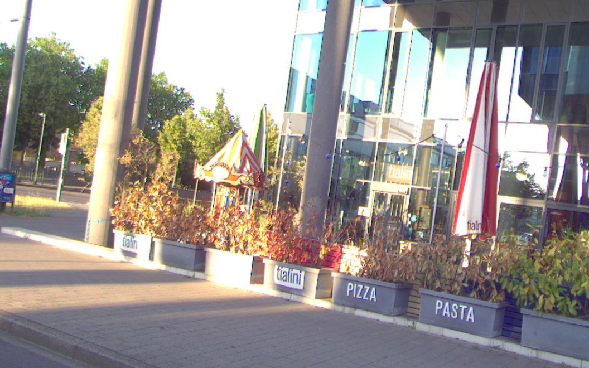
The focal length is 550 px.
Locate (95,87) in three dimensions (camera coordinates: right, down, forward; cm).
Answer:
(-2415, -1138, 7256)

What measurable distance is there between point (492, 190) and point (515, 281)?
3.99 metres

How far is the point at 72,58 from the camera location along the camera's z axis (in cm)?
7441

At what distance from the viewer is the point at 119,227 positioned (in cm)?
1044

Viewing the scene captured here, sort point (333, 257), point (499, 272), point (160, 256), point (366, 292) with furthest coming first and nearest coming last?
point (160, 256)
point (333, 257)
point (366, 292)
point (499, 272)

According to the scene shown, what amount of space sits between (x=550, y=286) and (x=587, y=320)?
621 mm

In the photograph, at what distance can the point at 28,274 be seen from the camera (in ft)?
26.5

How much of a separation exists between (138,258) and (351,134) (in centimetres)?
954

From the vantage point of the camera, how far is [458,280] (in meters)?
6.91

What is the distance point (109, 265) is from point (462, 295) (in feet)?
19.8

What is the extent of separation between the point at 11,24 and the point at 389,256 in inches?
643

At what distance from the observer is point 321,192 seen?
11.9 metres

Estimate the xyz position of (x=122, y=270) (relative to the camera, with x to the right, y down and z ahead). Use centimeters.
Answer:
(-272, 136, 927)

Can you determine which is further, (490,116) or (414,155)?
(414,155)

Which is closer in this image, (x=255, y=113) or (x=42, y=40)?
(x=255, y=113)

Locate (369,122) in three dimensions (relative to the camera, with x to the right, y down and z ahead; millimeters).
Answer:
(2446, -1907, 17676)

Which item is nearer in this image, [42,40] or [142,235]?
[142,235]

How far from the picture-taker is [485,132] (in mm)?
10231

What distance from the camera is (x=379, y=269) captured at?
6995 millimetres

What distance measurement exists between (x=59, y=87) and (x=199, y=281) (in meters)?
60.4

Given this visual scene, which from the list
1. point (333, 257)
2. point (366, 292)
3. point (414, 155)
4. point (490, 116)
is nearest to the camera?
point (366, 292)

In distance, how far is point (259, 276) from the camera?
8.58 metres

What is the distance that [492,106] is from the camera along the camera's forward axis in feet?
33.9
